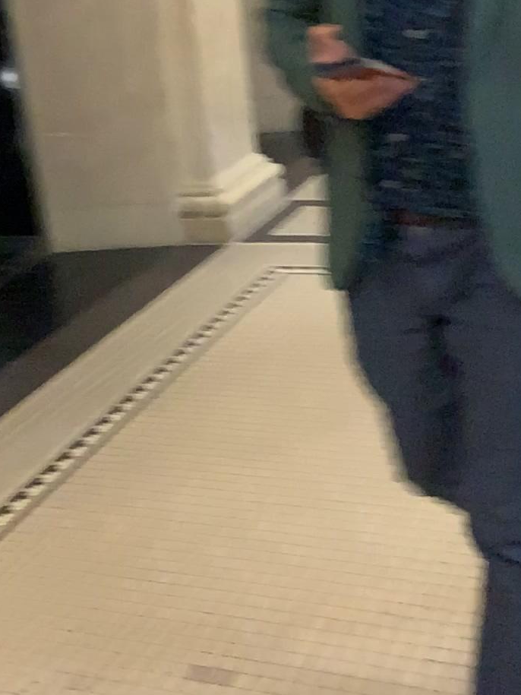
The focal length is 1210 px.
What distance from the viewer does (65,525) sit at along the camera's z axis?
314 cm

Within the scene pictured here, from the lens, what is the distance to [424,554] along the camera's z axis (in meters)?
2.82

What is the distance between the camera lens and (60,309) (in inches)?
188

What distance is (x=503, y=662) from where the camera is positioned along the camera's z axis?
6.66 feet

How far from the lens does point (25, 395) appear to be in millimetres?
4001

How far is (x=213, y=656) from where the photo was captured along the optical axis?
2543mm

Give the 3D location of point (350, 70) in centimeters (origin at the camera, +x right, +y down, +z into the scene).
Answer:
(13, -41, 176)

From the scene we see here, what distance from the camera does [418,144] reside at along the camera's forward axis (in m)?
1.84

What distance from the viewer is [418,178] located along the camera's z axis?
1.86m

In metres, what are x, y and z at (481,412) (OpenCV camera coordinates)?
(0.34, 0.10, 1.92)

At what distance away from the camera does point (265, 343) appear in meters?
4.22

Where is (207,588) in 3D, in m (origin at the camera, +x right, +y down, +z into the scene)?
(-0.12, 0.54, 2.79)
